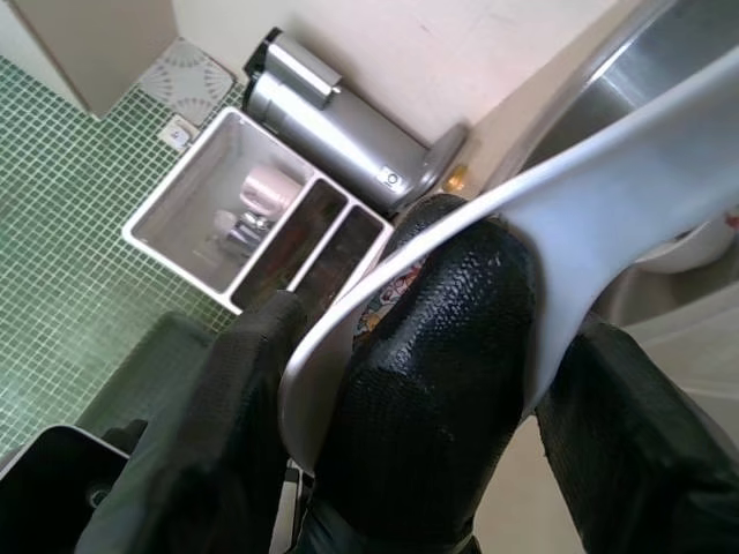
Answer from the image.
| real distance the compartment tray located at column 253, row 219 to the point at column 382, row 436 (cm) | 77.6 |
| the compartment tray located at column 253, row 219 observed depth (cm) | 81.1 |
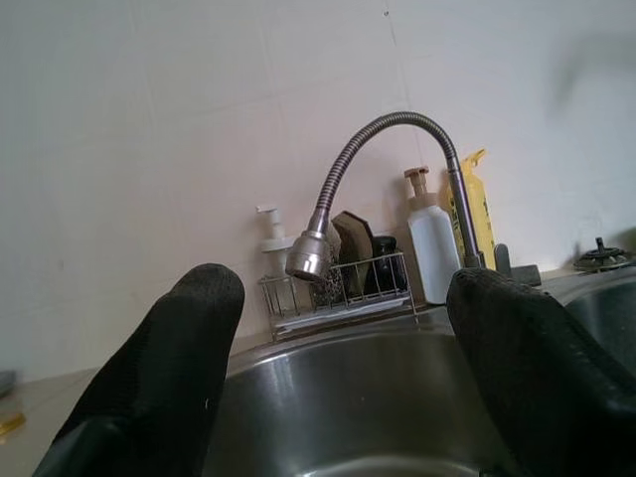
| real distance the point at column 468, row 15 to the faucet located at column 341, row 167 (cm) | 37.7 |
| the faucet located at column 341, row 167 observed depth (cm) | 42.0 |
